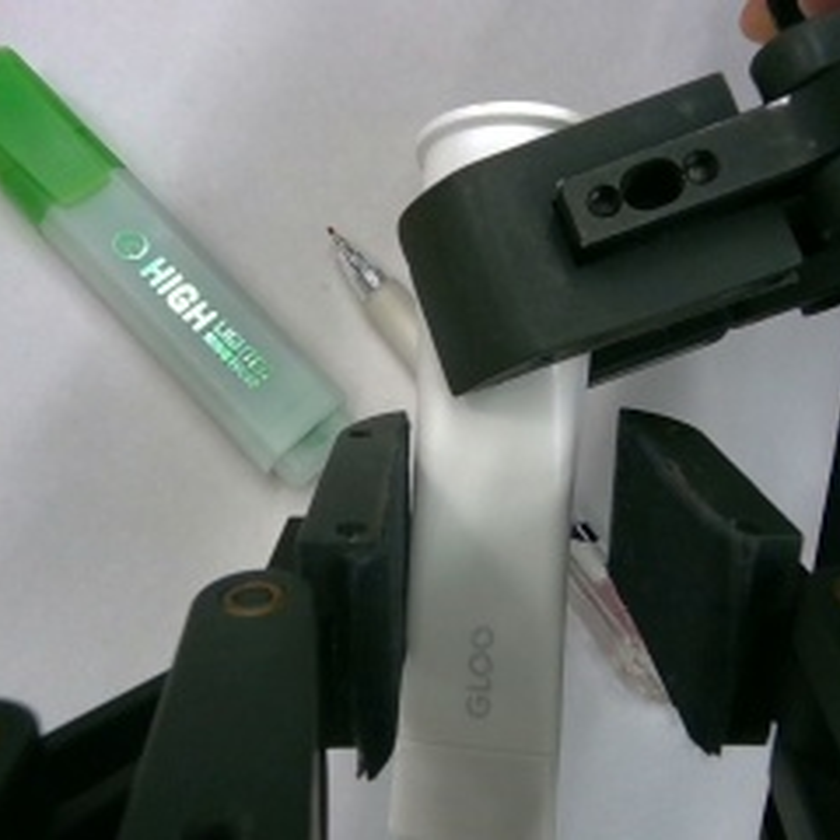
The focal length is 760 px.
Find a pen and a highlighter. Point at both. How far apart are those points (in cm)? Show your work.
Pen: pixel (393, 309), depth ≈ 18.6 cm
Highlighter: pixel (257, 386), depth ≈ 16.6 cm
Difference across the image ≈ 3.5 cm
Depth difference = 18.6 - 16.6 = 2.0 cm
Total distance = sqrt(difference across the image^2 + depth difference^2) = sqrt(3.5^2 + 2.0^2) = 4.0 cm
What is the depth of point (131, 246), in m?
0.168
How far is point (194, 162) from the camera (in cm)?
19.2
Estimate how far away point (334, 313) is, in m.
0.192
